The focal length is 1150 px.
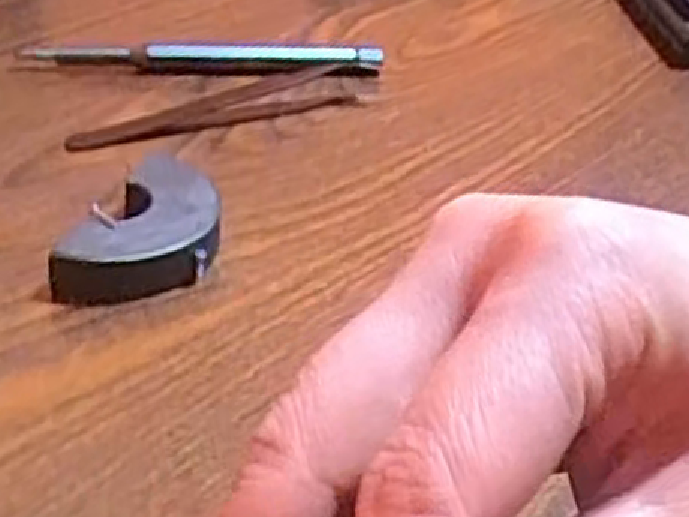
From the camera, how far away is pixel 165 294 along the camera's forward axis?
31.6cm

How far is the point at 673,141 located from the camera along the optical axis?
0.418 meters

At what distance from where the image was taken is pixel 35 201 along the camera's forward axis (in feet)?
1.165

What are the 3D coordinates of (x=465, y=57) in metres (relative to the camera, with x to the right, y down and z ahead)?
(0.050, -0.083, 0.474)

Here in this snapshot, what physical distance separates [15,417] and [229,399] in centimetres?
5.1

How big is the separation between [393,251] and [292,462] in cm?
18.6

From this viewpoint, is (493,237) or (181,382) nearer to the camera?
(493,237)

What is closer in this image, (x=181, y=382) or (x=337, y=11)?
(x=181, y=382)

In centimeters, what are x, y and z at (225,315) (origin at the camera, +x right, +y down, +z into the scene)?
(-3.2, 1.5, 31.0)

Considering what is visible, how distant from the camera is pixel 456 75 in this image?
0.459 m

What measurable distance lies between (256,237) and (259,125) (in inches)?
2.92

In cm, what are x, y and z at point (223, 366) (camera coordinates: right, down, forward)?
(-3.0, 2.7, 29.1)

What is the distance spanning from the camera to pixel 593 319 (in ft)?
0.492

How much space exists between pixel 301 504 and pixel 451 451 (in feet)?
0.085

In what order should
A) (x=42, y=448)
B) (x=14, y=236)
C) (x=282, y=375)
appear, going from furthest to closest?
(x=14, y=236) > (x=282, y=375) > (x=42, y=448)

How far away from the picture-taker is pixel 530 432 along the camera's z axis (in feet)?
0.478

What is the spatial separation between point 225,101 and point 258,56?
36 mm

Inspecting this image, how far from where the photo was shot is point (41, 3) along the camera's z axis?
19.12 inches

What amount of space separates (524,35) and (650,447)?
1.180 ft

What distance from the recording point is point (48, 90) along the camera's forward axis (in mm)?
414

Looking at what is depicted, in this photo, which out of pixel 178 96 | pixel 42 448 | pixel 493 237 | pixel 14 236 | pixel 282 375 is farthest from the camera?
pixel 178 96

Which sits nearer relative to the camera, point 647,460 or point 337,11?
point 647,460

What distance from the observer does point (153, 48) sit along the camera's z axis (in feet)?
1.422
